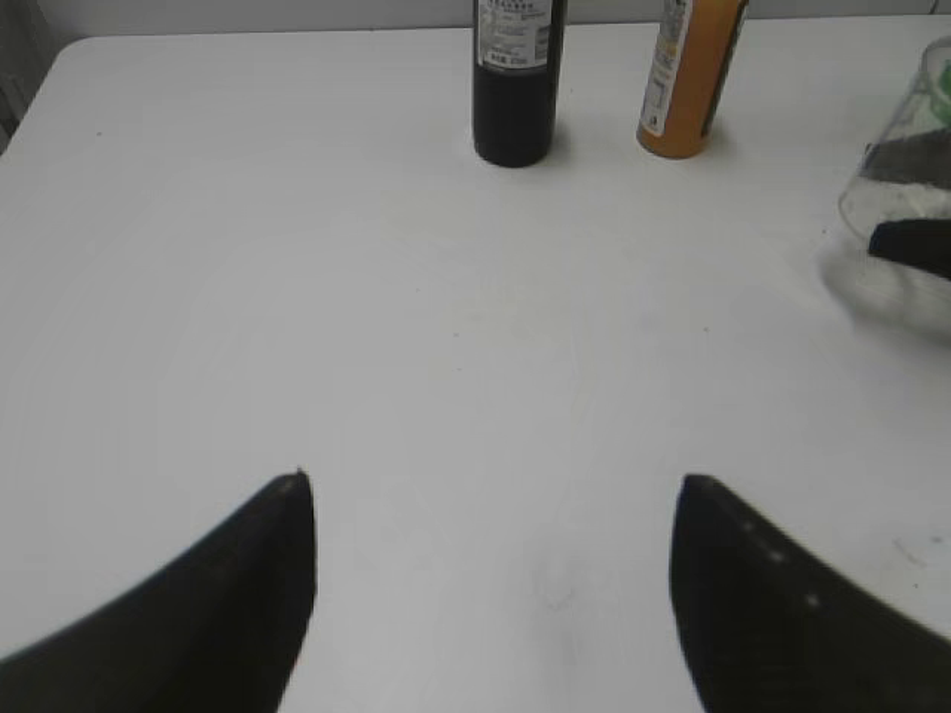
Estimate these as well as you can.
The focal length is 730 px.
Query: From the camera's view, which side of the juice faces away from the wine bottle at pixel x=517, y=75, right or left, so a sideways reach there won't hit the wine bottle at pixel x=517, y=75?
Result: right
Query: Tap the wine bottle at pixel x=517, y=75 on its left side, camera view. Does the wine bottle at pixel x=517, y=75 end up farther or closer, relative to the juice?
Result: closer
